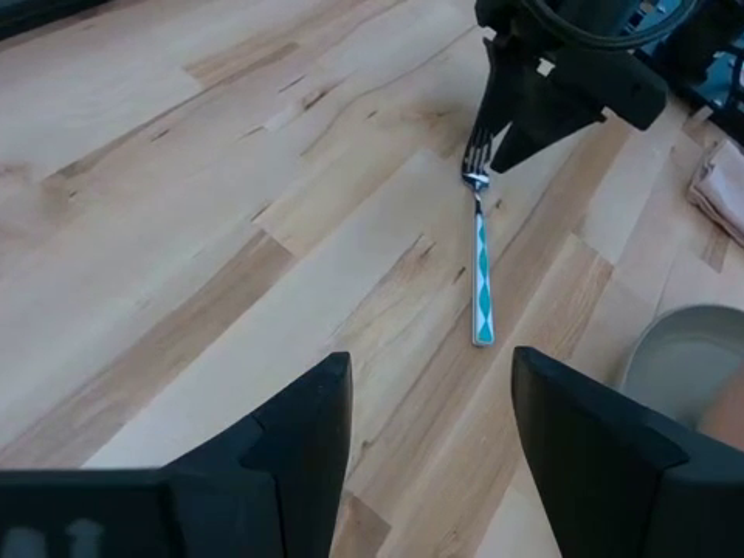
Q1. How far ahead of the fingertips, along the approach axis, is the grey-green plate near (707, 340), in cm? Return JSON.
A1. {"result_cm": 23.6}

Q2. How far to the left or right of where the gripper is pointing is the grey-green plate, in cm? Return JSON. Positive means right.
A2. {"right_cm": 22.8}

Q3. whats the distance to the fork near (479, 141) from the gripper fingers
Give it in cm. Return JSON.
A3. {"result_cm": 31.6}

